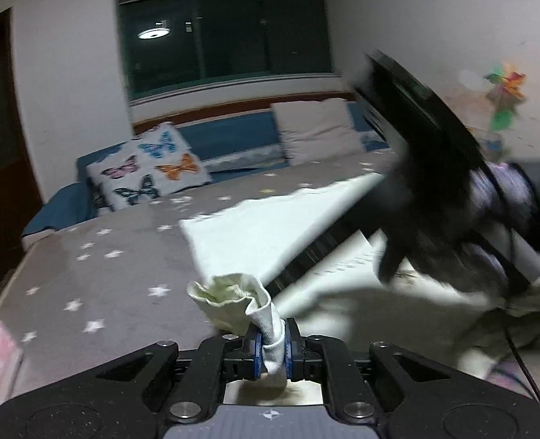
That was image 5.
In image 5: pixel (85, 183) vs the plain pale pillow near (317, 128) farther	the plain pale pillow near (317, 128)
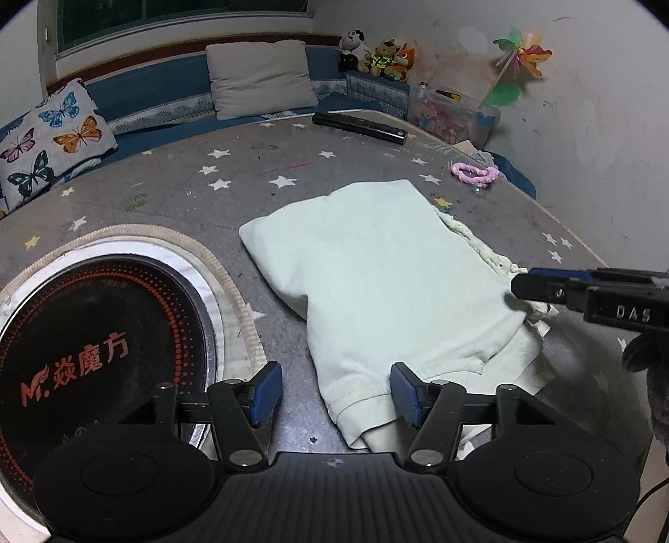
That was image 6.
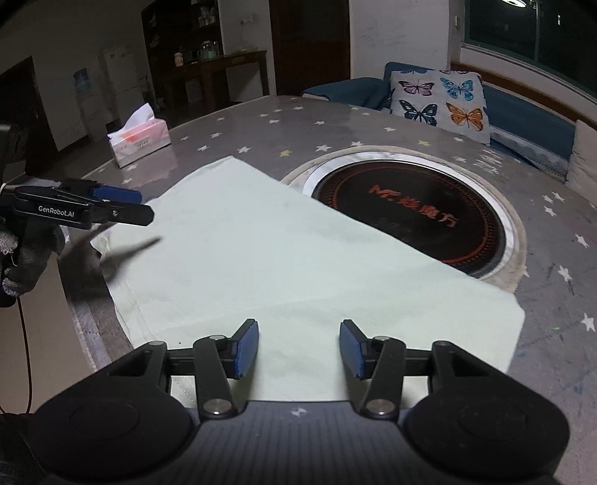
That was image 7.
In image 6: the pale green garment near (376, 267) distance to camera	0.7 ft
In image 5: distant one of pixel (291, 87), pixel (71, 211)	pixel (291, 87)
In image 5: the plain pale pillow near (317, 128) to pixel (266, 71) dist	3.8 ft
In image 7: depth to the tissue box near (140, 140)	1.5 ft
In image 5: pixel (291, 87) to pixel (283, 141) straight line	3.4 ft
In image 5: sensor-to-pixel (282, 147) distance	6.7 ft
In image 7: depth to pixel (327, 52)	6.4 ft
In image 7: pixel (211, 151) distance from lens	1.5 ft
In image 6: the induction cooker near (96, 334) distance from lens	0.6 ft
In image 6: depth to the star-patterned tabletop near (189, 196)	1.0 ft
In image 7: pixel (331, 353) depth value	0.6 ft
